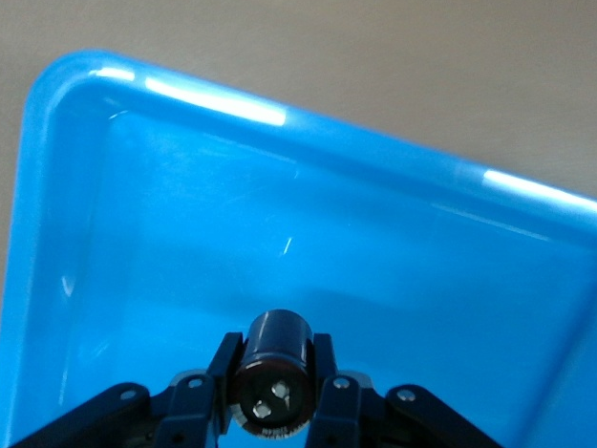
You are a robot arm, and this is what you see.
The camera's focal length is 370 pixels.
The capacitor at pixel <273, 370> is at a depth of 13.2 cm.
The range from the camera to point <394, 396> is 10.9 cm.
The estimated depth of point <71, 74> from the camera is 16.4 cm.
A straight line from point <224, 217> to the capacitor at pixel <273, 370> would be 9.6 cm long.
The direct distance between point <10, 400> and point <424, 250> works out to 24.3 cm.
